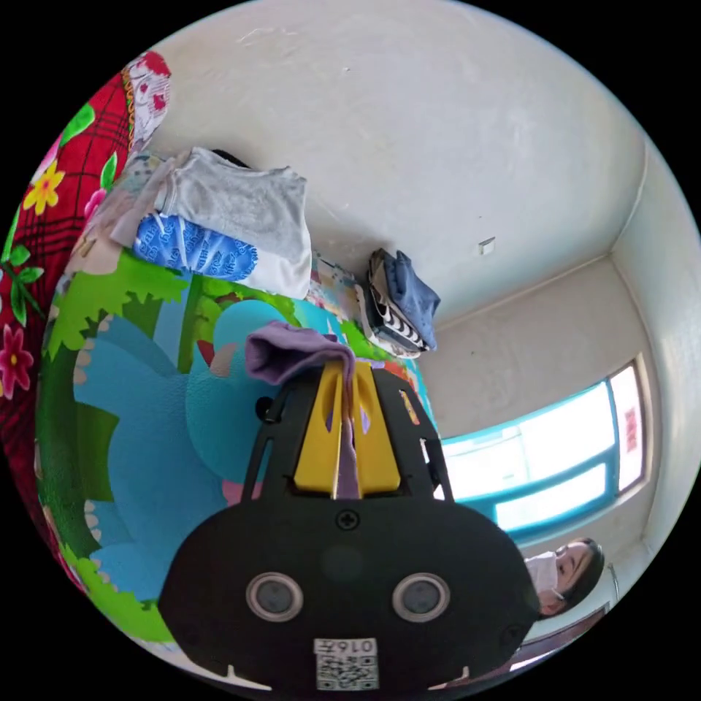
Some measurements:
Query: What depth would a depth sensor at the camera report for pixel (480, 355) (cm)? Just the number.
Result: 198.7
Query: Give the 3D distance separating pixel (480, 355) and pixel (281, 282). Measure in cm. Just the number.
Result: 219.1
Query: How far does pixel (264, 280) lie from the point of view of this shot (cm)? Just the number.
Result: 40.2
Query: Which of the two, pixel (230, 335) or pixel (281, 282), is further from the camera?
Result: pixel (281, 282)
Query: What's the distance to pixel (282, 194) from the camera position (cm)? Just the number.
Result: 39.4
